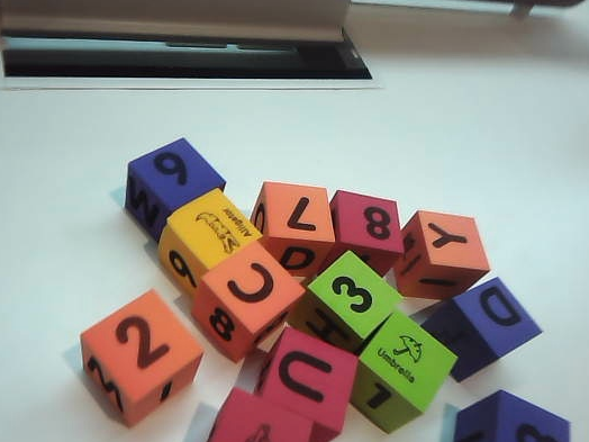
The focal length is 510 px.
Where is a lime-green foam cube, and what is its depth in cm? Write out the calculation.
Location: (404, 366)
Opposite edges: (365, 414), (430, 335)
Size in pixels = √((430 − 365)² + (414 − 335)²) = 102 px
True size ≈ 6.9 cm
Depth = focal length × true size / size in pixels = 510 × 6.9 / 102 = 34.5 cm
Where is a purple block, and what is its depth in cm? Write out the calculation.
Location: (166, 178)
Opposite edges: (130, 212), (201, 156)
Size in pixels = √((201 − 130)² + (212 − 156)²) = 90 px
True size ≈ 6.9 cm
Depth = focal length × true size / size in pixels = 510 × 6.9 / 90 = 39.1 cm
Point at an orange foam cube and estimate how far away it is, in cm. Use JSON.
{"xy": [291, 214], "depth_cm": 36.9}
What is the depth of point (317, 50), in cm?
57.4
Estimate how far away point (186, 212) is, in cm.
34.8
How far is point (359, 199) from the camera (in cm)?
39.4
